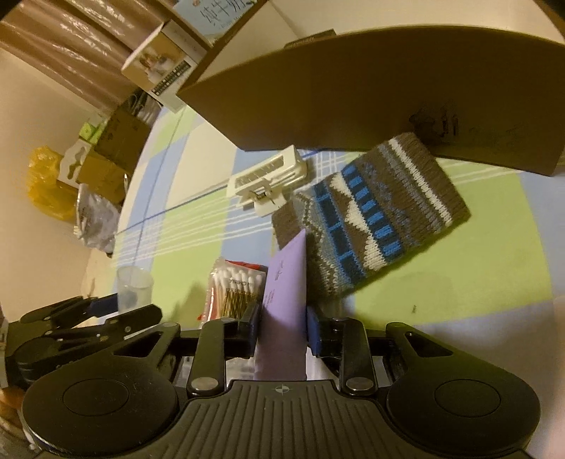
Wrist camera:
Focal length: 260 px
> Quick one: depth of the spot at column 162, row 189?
roughly 0.425 m
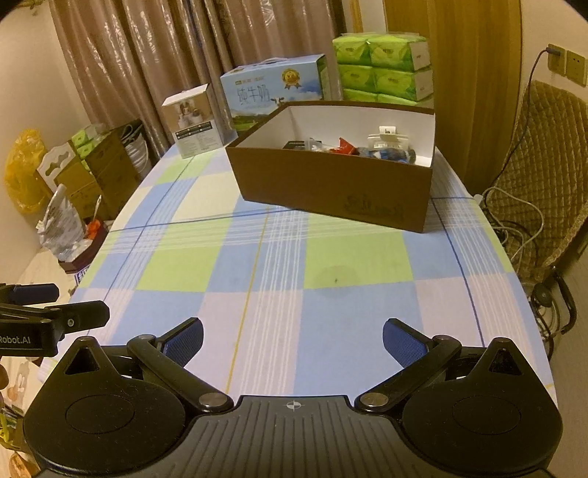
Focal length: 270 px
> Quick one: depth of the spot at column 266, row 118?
roughly 0.527 m
